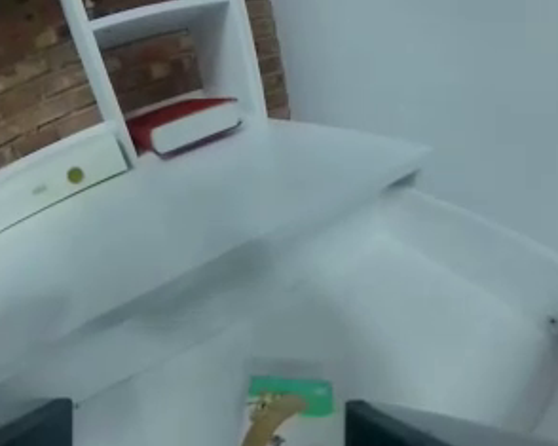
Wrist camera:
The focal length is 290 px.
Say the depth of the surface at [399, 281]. 35.2 cm.
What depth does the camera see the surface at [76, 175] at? 39.9 cm.
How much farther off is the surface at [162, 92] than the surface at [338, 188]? 44.1 cm.
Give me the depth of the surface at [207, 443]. 19.9 cm.
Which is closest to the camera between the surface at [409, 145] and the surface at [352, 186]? The surface at [352, 186].
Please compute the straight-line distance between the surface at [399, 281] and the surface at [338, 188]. 14.4 cm.
